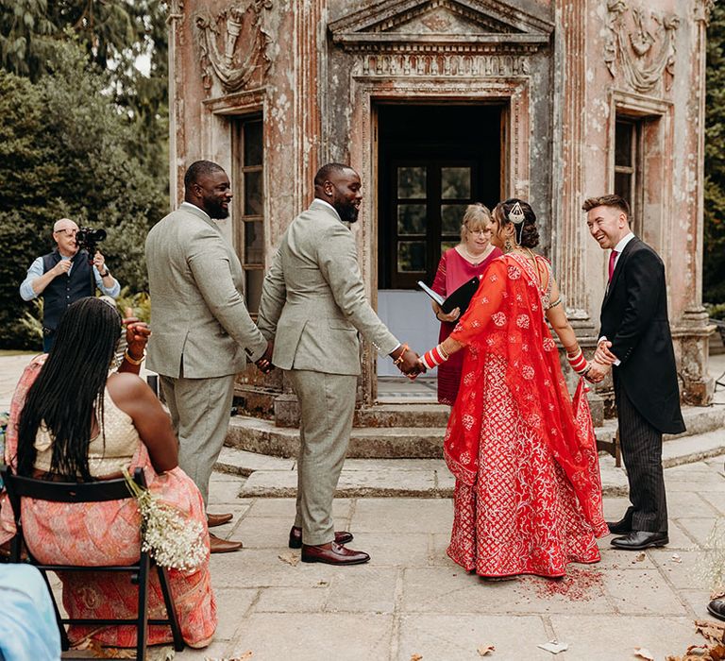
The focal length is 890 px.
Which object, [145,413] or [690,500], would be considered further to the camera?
[690,500]

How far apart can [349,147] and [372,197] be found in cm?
43

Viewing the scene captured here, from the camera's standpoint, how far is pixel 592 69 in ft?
23.7

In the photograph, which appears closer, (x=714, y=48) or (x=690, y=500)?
(x=690, y=500)

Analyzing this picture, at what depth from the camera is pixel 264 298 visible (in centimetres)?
511

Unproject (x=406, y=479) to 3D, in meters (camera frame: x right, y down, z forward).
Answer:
(0.31, 1.06, 6.32)

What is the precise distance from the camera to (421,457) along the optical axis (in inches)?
272

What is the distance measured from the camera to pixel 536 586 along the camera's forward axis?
4375 millimetres

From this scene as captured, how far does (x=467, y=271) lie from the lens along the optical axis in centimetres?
637

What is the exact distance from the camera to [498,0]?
6926 mm

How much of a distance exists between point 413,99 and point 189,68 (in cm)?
215

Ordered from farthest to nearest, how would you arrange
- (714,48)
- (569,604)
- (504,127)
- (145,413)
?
(714,48) > (504,127) > (569,604) > (145,413)

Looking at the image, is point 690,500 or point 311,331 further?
point 690,500

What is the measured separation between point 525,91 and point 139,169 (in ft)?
49.7

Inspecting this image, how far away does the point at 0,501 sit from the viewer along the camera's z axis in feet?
11.8

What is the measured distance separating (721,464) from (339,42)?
4.55 m

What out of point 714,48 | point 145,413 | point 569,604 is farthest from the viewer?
point 714,48

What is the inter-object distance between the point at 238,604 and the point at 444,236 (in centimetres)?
724

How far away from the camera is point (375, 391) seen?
24.1ft

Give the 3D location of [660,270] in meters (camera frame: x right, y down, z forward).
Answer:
(1.64, -0.33, 4.89)

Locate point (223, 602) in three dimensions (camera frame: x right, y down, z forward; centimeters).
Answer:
(-66, 129, 422)

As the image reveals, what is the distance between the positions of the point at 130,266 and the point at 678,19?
1399cm

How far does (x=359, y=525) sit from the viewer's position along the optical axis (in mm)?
5480
